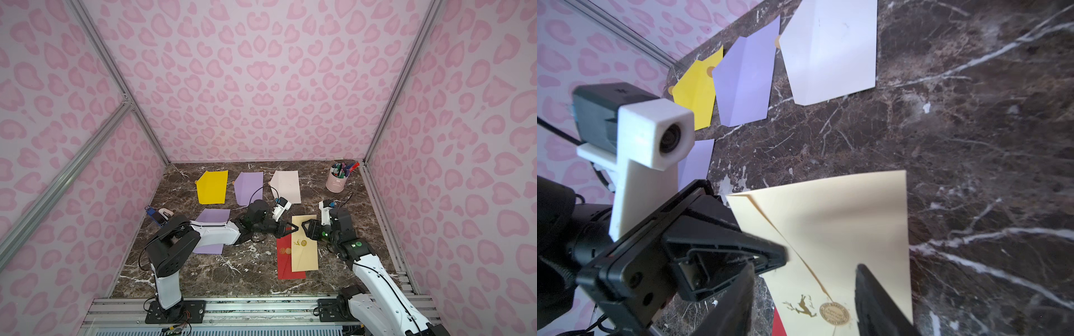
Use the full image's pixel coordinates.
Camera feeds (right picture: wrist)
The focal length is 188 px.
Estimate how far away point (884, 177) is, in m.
0.094
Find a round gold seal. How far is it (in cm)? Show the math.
Location: (833, 314)
Edges: (820, 306), (848, 320)
Size in pixels = sqrt((848 - 820)^2 + (320 - 306)^2) = 31 px
Real size ≈ 2.4 cm
Depth = focal length * real size / size in pixels = 188 * 2.4 / 31 = 14.6 cm
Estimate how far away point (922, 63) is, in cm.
22.6
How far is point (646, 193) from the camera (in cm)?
12.5
